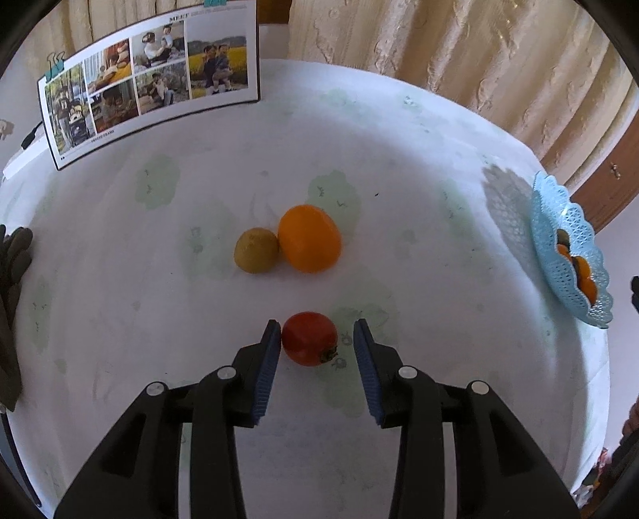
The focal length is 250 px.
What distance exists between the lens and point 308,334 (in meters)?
0.115

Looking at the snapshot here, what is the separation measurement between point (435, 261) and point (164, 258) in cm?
19.6

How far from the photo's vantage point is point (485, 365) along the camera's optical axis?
13.9 centimetres

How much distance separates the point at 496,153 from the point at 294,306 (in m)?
0.398

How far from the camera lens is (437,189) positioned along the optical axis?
0.694 ft

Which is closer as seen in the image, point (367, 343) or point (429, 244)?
point (367, 343)

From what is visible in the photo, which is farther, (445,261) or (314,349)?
(445,261)

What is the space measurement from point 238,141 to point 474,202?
24.6 centimetres

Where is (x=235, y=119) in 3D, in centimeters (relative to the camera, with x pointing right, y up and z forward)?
(-8.6, 15.5, 22.1)

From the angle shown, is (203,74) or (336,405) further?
(203,74)

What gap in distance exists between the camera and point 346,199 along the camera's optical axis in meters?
0.186

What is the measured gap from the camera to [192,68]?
18.1cm

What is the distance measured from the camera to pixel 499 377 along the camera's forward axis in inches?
5.35

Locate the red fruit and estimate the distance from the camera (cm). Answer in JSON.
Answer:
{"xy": [310, 338], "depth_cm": 11.5}

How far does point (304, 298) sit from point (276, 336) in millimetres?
40

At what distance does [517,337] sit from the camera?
153 millimetres

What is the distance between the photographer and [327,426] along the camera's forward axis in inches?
4.50

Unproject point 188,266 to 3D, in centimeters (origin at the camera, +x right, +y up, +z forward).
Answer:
(-8.3, -0.2, 14.4)
